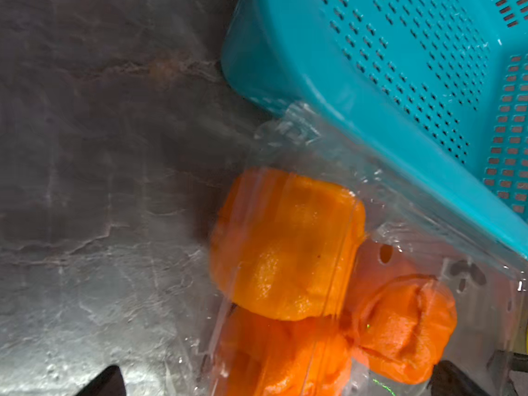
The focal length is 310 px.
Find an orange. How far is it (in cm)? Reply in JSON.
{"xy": [280, 363], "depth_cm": 12.9}
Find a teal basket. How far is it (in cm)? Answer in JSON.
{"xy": [460, 39], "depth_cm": 28.8}
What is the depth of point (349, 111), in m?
0.07
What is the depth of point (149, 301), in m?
0.15
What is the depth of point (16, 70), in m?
0.12
